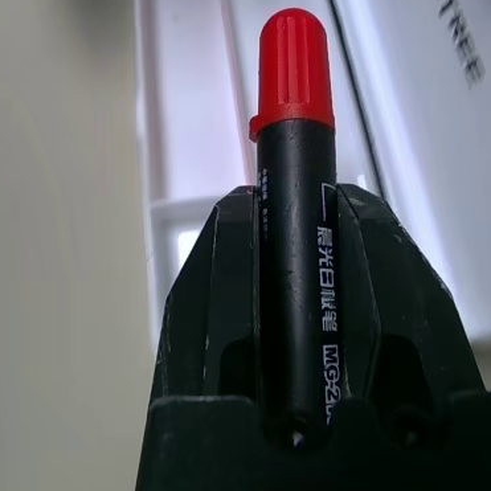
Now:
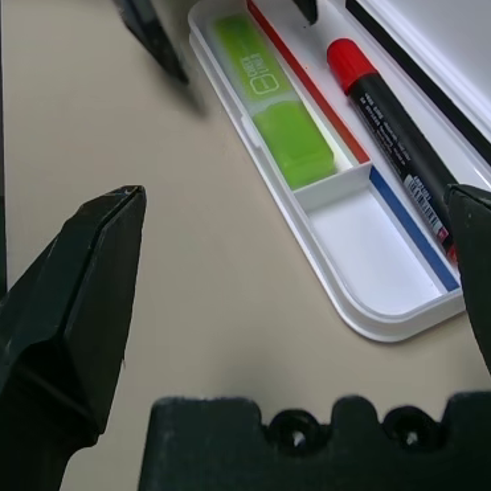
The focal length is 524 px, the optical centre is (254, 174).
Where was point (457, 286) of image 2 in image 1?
hidden
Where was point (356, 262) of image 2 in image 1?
hidden
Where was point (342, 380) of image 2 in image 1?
[134, 414]
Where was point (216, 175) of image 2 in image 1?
[102, 148]
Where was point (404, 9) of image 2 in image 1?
[372, 9]
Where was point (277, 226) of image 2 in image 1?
[140, 227]
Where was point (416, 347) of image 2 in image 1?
hidden
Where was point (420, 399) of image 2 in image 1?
hidden
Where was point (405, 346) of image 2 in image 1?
hidden
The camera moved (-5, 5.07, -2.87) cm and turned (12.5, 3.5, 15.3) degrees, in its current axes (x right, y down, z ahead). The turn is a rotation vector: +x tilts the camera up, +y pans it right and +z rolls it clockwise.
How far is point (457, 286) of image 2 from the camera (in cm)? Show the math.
Same point in image 1: hidden, so can't triangulate
Depth ~ 17.9 cm
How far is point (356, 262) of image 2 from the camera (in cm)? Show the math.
Same point in image 1: hidden, so can't triangulate
Depth ~ 19.1 cm
